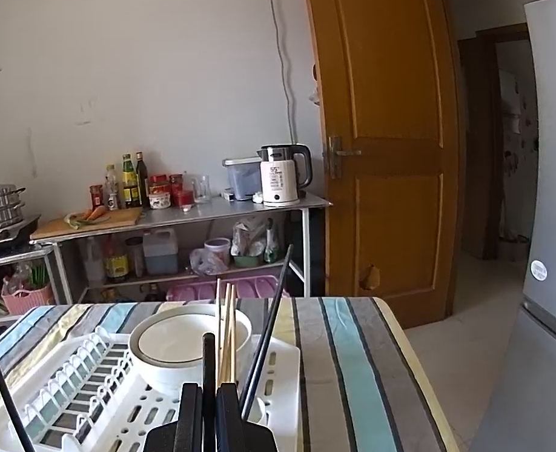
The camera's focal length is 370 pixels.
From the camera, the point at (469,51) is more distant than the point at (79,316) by 198cm.
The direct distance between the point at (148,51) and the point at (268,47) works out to 59cm.
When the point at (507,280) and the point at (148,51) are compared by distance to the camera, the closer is the point at (148,51).
